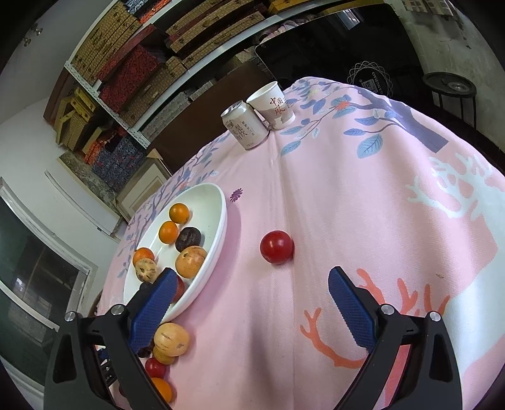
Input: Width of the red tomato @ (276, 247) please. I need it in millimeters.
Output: 30 mm
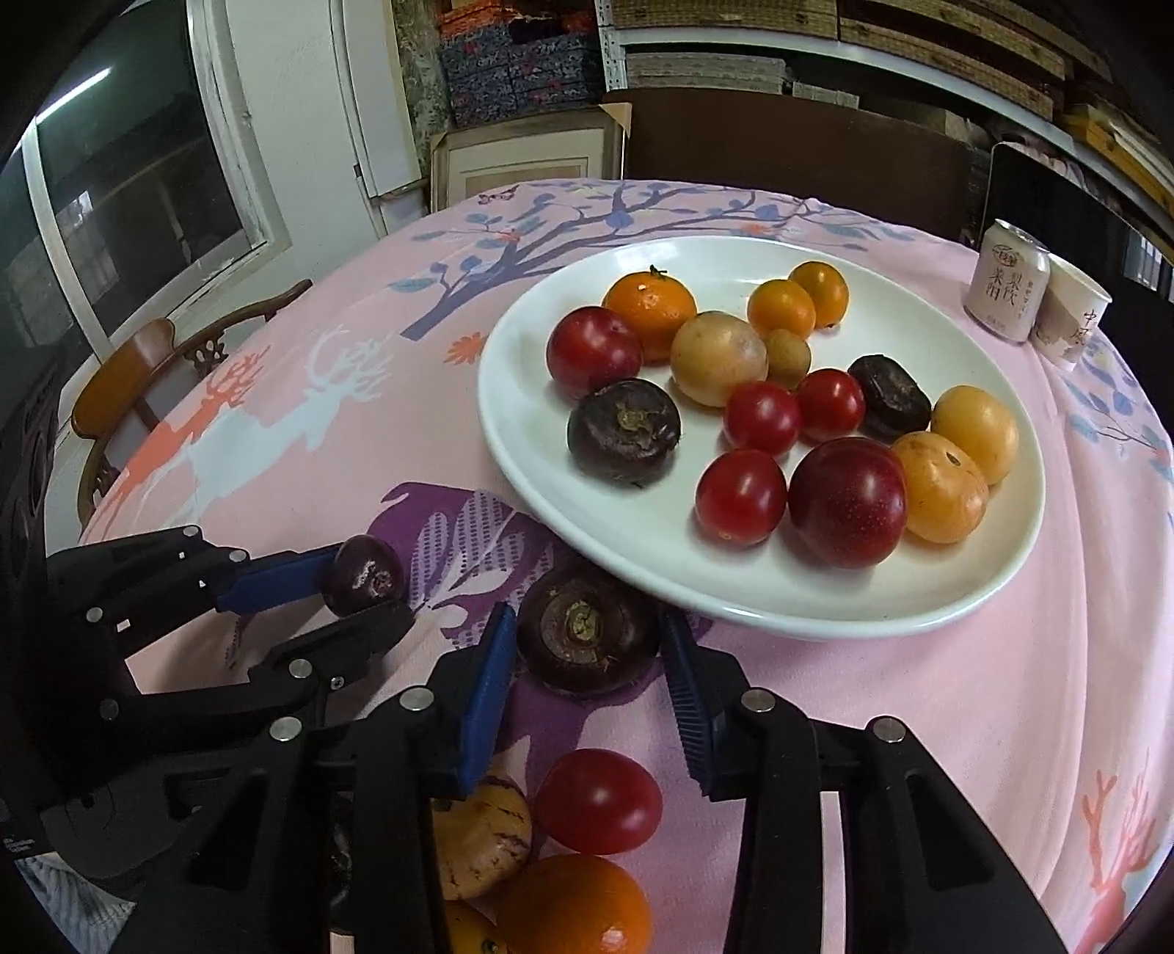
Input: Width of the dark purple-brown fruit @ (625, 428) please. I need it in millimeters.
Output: 39 mm
